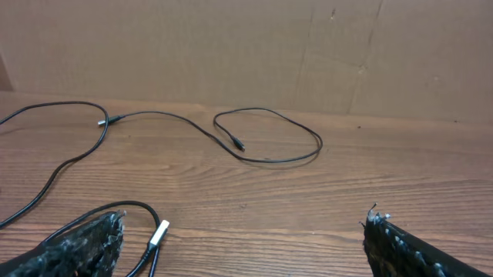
Ignoring sideways offset, the small plug at pixel (239, 145) is ahead of the fingertips along the tool axis by 333 millimetres.
The sideways correction needed to align the end effector with the small plug at pixel (239, 145) is 15 millimetres to the left.
